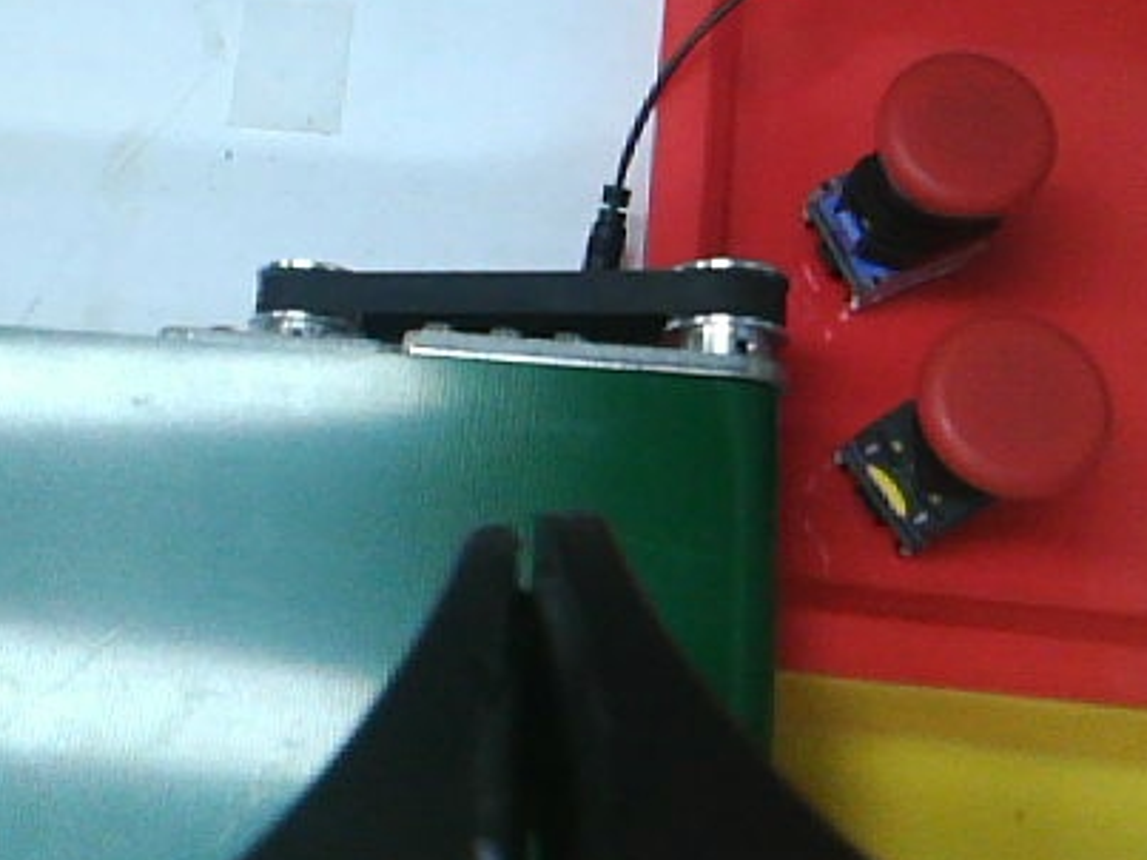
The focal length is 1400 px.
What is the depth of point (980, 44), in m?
0.39
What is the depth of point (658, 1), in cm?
39.5
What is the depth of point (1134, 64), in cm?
39.0
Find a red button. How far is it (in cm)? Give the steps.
Position in the image: (1011, 408)
Edges: (917, 407), (1108, 407)
Apparent size = 1108 - 917 = 191 px
Actual size: about 3.7 cm
Depth = focal length * actual size / apparent size = 1400 * 3.7 / 191 = 27.1 cm
